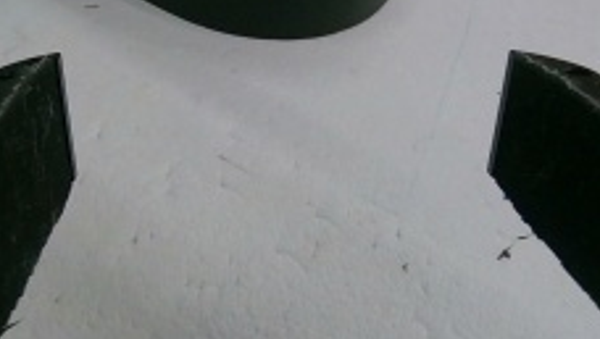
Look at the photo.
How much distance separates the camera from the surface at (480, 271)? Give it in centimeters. ~20.0 cm
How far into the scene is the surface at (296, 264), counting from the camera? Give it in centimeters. ~18.4 cm
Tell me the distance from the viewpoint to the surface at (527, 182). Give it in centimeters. ~10.7 cm
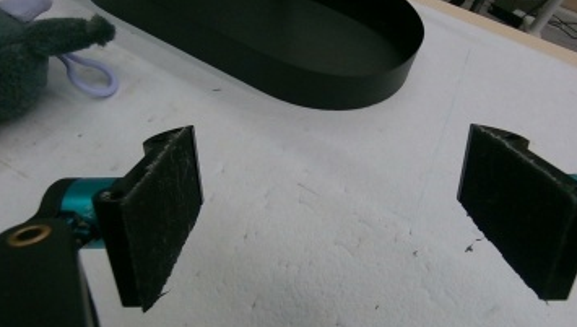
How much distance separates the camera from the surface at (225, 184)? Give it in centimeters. ~19.2 cm
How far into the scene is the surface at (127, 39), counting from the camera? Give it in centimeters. ~25.9 cm
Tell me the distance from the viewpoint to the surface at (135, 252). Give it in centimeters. ~7.3 cm
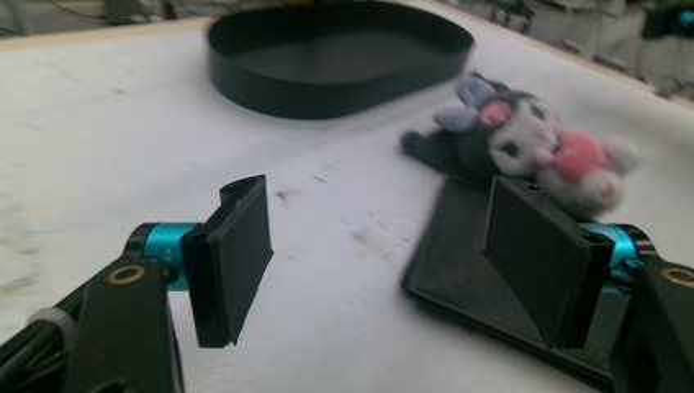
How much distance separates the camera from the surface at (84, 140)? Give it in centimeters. ~21.1 cm
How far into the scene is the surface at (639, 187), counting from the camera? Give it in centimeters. ~27.5 cm
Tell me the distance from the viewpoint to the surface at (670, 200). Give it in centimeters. ~26.8 cm
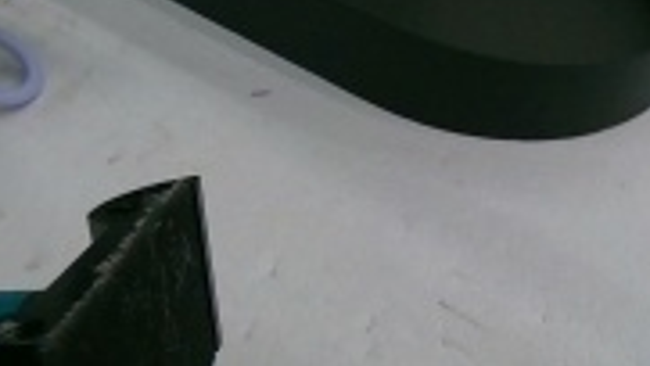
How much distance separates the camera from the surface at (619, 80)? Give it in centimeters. ~22.4 cm
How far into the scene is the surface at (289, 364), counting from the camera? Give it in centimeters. ~18.0 cm
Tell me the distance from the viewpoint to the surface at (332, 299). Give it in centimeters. ~19.3 cm
